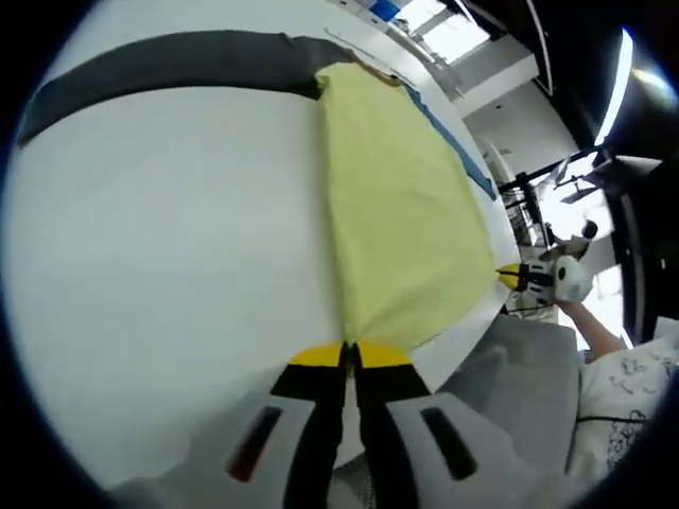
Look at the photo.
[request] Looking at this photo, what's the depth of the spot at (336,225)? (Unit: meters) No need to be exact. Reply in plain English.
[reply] In this image, the depth of the spot at (336,225) is roughly 0.15 m.
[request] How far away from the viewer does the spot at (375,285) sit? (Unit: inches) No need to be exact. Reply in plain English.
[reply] Seen from the camera, the spot at (375,285) lies at a depth of 6 in.
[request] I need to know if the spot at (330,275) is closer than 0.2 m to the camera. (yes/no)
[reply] Yes
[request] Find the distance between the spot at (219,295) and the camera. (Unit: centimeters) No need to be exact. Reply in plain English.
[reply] The distance from the camera to the spot at (219,295) is 10 cm.
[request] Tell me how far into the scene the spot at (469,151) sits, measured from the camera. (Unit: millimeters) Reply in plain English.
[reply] The spot at (469,151) appears at a camera distance of 549 mm.
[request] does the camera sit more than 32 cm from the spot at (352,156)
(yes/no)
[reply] No
